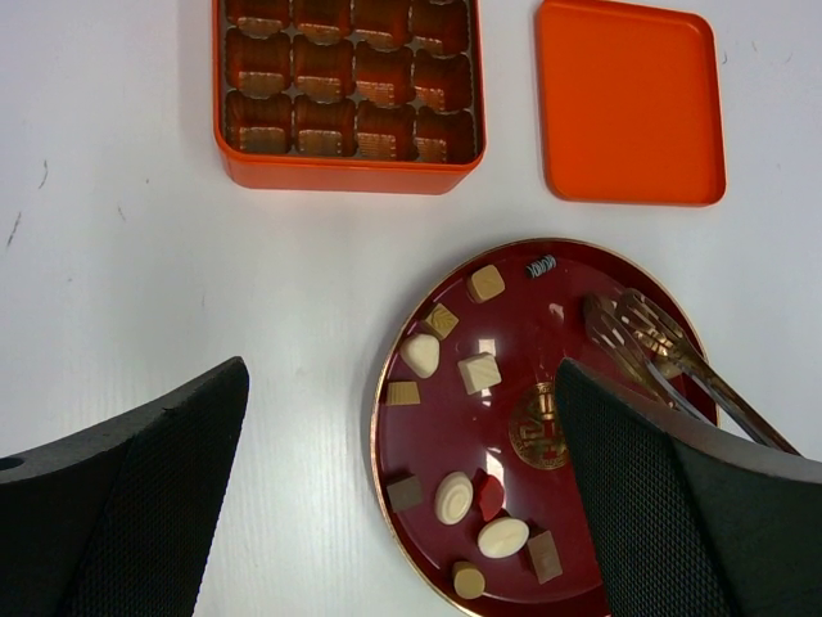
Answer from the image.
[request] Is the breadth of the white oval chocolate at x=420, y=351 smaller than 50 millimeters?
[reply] yes
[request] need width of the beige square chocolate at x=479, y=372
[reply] The real-world width of the beige square chocolate at x=479, y=372 is close to 28 millimeters.
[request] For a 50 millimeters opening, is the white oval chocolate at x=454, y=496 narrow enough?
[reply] yes
